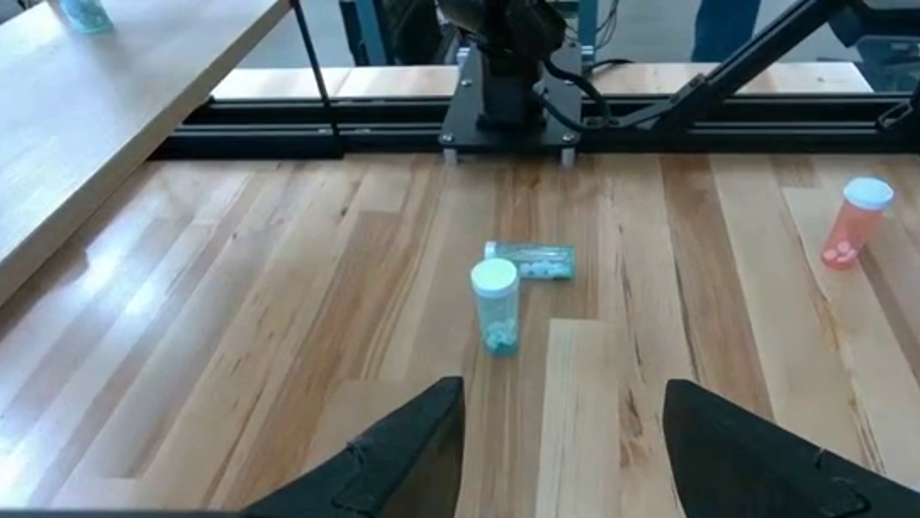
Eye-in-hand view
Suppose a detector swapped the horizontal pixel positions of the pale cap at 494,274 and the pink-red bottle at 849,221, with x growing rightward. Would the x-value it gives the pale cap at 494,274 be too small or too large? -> too large
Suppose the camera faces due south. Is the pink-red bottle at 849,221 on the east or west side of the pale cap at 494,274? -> west
